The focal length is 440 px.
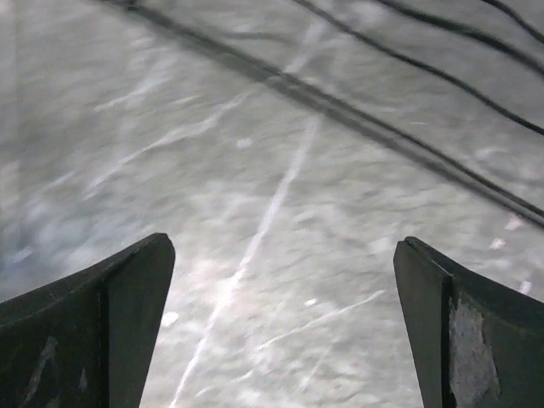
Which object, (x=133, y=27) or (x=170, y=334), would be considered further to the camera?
(x=170, y=334)

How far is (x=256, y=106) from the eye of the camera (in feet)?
0.851

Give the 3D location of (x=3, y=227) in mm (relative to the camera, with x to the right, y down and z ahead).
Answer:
(-185, 16, 314)

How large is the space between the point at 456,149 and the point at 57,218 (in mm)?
260

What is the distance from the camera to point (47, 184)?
0.299m

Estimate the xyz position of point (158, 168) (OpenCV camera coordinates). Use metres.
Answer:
(-0.071, -0.022, 0.281)

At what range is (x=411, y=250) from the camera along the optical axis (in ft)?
0.408

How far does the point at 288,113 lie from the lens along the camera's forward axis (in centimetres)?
25.7

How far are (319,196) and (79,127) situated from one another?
160 millimetres

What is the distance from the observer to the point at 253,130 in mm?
263

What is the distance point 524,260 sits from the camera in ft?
0.812

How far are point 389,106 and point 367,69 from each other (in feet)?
0.080

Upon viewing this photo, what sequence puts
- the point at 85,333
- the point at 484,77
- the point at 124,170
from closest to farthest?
the point at 85,333
the point at 484,77
the point at 124,170

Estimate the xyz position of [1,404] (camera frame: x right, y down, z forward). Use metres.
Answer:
(-0.041, 0.031, 0.070)

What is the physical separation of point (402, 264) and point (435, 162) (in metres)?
0.128

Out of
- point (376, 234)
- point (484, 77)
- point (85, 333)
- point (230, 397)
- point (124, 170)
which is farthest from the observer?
point (230, 397)

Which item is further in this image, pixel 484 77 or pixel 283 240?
pixel 283 240

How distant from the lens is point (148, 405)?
0.322 metres

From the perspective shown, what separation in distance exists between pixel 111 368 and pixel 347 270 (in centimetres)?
18.5

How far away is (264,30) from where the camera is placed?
0.816ft

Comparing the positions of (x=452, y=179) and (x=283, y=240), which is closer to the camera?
(x=452, y=179)

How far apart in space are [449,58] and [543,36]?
0.161 feet

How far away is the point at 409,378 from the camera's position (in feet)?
0.911
